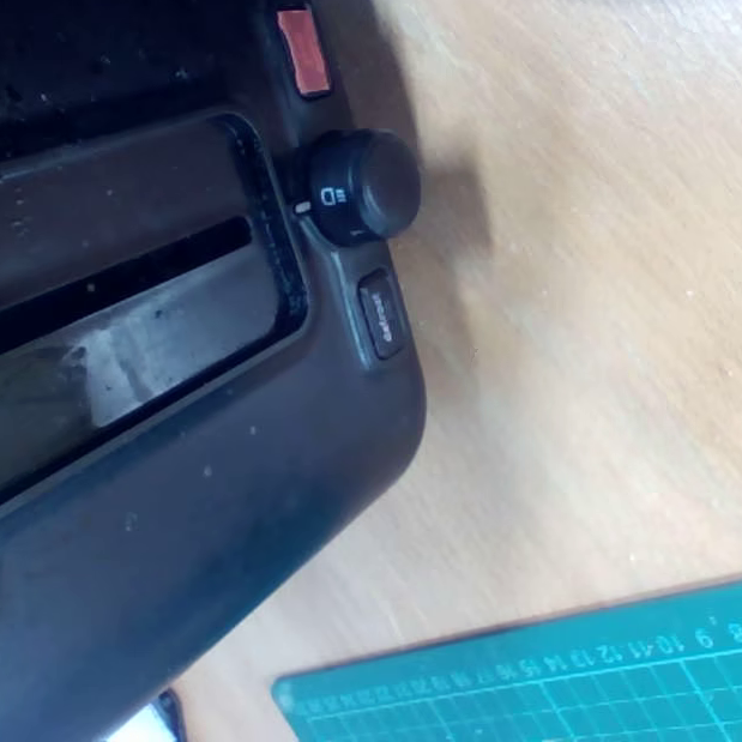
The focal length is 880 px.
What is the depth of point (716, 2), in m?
0.271
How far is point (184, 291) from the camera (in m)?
0.242
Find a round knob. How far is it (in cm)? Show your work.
Position in the image: (365, 174)
Edges: (354, 132), (375, 239)
Span in pixels = √((375 - 354)² + (239 - 132)²) = 109 px
Actual span ≈ 3.4 cm
Distance from the camera = focal length × actual span / span in pixels = 880 × 3.4 / 109 = 27.4 cm
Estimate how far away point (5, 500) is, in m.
0.192
